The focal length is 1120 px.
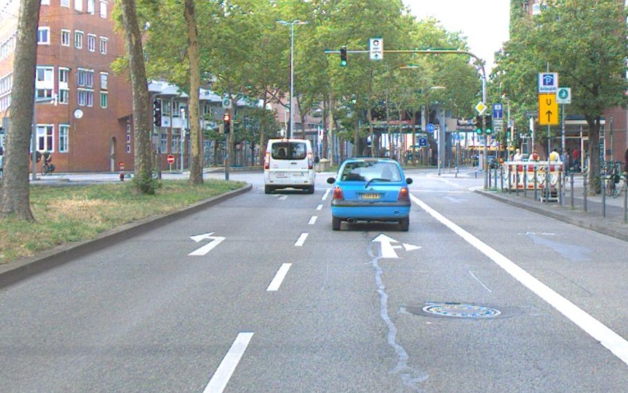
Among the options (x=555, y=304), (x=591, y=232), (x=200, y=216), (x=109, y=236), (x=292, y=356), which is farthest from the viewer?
(x=200, y=216)

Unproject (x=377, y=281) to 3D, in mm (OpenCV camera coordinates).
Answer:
(746, 944, 13018)

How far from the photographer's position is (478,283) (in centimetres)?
1302

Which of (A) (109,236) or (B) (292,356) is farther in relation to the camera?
(A) (109,236)

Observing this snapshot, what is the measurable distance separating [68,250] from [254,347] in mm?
7419

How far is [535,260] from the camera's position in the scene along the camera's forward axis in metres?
15.5

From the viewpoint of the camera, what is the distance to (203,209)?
28.0 metres

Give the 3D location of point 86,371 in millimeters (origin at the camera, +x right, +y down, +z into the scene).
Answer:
(-1535, 1130, 7800)

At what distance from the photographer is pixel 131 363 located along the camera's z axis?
819 cm

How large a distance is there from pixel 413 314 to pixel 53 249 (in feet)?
21.2

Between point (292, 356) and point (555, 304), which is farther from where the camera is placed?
point (555, 304)

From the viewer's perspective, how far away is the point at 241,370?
7845 mm

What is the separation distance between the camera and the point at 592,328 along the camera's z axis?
31.5 feet

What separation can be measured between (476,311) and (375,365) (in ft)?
10.0

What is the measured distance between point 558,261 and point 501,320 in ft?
18.6

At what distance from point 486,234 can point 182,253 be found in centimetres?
639

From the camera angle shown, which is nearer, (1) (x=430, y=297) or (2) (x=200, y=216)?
(1) (x=430, y=297)

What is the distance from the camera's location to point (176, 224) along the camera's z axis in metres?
22.6

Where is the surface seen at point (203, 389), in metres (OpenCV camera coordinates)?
(-0.70, 1.18, 7.31)

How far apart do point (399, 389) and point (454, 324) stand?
2687 mm

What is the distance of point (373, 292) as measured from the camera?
1207 centimetres

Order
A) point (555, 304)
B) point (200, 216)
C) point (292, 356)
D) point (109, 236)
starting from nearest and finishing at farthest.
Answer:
1. point (292, 356)
2. point (555, 304)
3. point (109, 236)
4. point (200, 216)

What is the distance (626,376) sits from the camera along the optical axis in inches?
300
